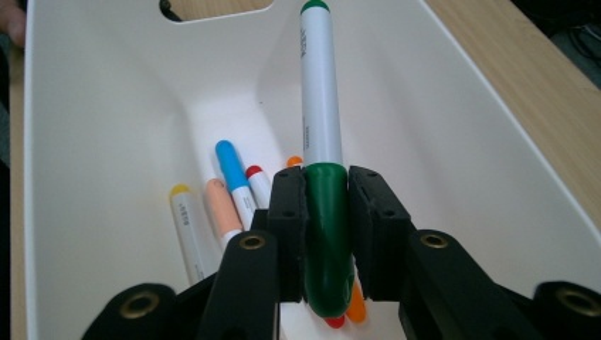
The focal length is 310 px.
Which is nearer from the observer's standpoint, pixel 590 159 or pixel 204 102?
pixel 204 102

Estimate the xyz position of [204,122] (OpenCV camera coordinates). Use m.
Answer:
(-0.087, -0.043, 0.282)

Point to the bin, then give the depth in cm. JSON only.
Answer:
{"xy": [91, 142], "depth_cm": 15.0}

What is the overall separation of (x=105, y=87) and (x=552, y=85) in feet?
1.46

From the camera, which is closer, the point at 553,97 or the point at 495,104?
the point at 495,104

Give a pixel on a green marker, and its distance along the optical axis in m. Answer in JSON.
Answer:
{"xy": [322, 128], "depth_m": 0.101}

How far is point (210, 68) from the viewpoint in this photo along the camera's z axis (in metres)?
0.26

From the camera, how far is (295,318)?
0.717 feet

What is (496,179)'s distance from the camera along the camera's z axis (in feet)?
0.46

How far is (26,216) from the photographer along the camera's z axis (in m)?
0.09

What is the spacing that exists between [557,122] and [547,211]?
0.933 feet

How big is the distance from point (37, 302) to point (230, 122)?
0.707 feet

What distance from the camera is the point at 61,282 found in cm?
9.7

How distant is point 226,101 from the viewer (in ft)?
0.95

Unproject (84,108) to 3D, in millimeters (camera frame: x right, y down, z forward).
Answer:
(-107, -31, 152)

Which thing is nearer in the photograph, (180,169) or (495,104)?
(495,104)

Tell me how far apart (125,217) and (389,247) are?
15.1 centimetres

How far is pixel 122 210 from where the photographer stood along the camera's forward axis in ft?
0.54

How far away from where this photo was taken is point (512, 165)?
13.1cm
